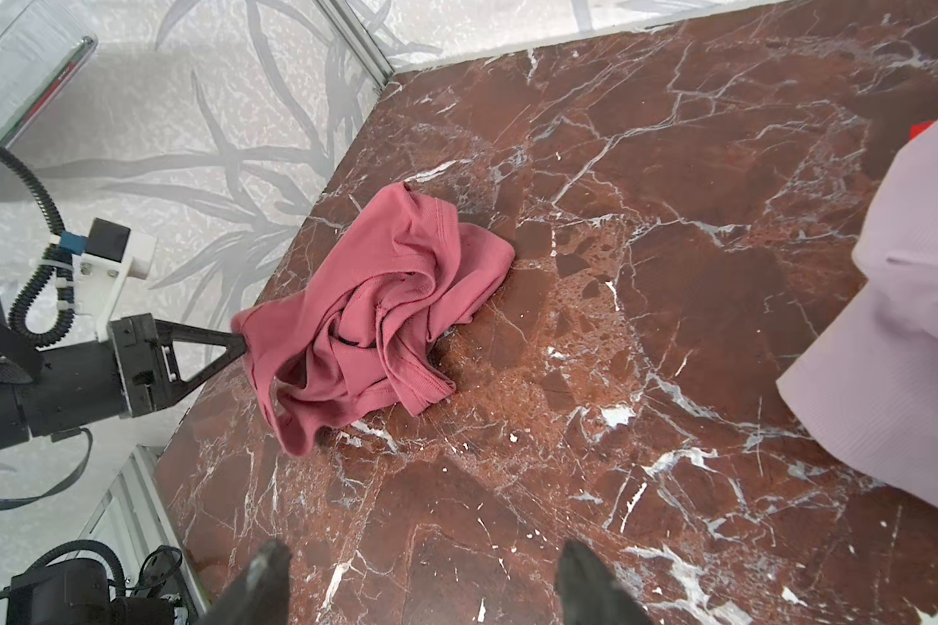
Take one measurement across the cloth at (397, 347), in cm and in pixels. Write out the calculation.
Physical size ≈ 18.2 cm
Edge pixels: (323, 262), (442, 399)
Size in the image = sqrt((442 - 323)^2 + (399 - 262)^2) = 181 px
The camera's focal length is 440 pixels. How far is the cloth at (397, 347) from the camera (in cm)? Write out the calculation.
Depth = focal length * physical size / size in the image = 440 * 18.2 / 181 = 44.2 cm
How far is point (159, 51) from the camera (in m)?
0.600
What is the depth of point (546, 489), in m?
0.313
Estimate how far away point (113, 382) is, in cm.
32.1
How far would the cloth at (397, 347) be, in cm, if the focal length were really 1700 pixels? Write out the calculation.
Depth = focal length * physical size / size in the image = 1700 * 18.2 / 181 = 170.9 cm
